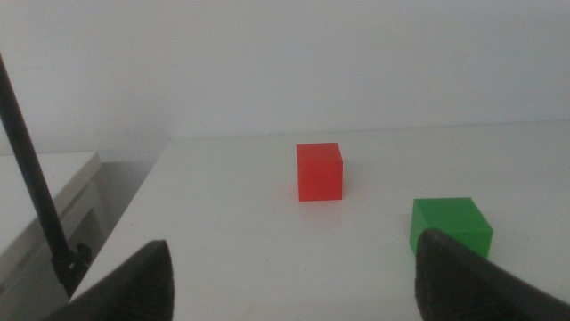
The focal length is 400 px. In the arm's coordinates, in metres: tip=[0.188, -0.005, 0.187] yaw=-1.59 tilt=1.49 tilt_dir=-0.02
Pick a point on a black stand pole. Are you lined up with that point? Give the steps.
Black stand pole: pixel (36, 192)
Where the gripper would land if lowered vertically: below the image
Gap right in the image ≈ -0.258 m
Gap up in the image ≈ 0.264 m
Image right, in the arm's axes = (cos(yaw), sin(yaw)) = (cos(-1.59), sin(-1.59)) = (-0.019, -1.000)
Image up, in the arm's axes = (-sin(yaw), cos(yaw)) = (1.000, -0.019)
Move = gap right * image right + gap up * image up = -0.258 * (-0.019, -1.000) + 0.264 * (1.000, -0.019) = (0.269, 0.253) m
New position = tip + move = (0.188, -0.005) + (0.269, 0.253) = (0.457, 0.248) m
Length of the move = sqrt(0.269^2 + 0.253^2) = 0.369 m
Lined up (within 0.02 m)? 0.369 >= 0.02, so no
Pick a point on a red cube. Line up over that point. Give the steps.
Red cube: pixel (320, 171)
Where the gripper would land if lowered vertically: below the image
Gap right in the image ≈ 0.034 m
Gap up in the image ≈ 0.317 m
Image right, in the arm's axes = (cos(yaw), sin(yaw)) = (cos(-1.59), sin(-1.59)) = (-0.019, -1.000)
Image up, in the arm's axes = (-sin(yaw), cos(yaw)) = (1.000, -0.019)
Move = gap right * image right + gap up * image up = 0.034 * (-0.019, -1.000) + 0.317 * (1.000, -0.019) = (0.316, -0.040) m
New position = tip + move = (0.188, -0.005) + (0.316, -0.040) = (0.504, -0.045) m
Length of the move = sqrt(0.316^2 + (-0.040)^2) = 0.319 m
Lined up before the move (within 0.02 m)? 0.319 >= 0.02, so no
